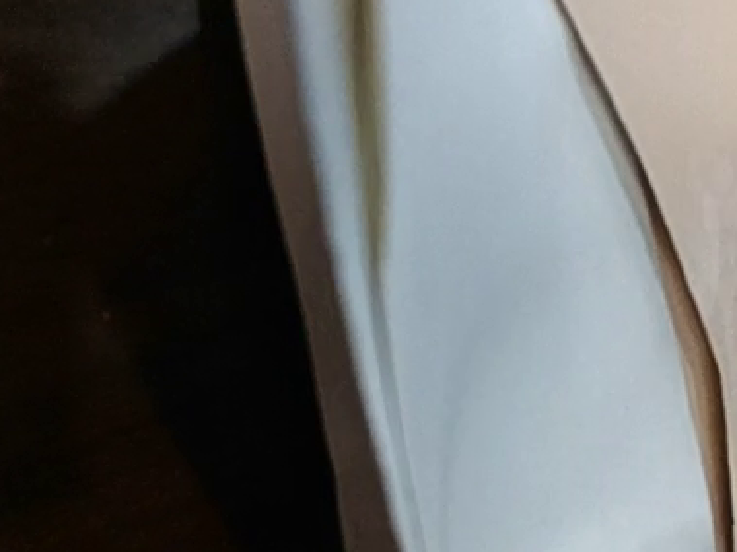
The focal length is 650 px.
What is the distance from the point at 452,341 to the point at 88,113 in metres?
0.055

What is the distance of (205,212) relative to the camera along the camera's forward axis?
0.076m

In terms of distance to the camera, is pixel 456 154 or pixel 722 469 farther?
pixel 722 469

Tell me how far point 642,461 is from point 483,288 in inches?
2.05

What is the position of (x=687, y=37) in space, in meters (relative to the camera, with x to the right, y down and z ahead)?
(0.055, -0.043, 0.100)

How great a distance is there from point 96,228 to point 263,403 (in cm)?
3.0

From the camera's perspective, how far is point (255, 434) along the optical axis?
8.2cm

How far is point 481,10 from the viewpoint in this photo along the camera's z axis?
8.2 cm

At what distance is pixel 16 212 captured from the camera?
6.7 cm

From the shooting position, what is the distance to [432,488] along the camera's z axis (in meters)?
0.090

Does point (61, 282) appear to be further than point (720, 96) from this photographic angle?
No

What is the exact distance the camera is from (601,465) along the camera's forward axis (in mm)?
105

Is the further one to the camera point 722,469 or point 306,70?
point 722,469

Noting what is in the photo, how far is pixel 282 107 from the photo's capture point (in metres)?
0.076

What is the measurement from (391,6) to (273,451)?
0.059m

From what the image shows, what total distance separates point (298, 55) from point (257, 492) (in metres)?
0.056

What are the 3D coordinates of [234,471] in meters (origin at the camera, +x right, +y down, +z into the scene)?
(-0.018, 0.025, 0.082)

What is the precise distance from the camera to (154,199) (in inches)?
2.89

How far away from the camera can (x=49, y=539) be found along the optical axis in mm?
73

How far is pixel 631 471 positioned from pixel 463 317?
51 mm

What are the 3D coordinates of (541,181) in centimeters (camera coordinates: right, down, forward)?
(2.5, -1.4, 9.1)
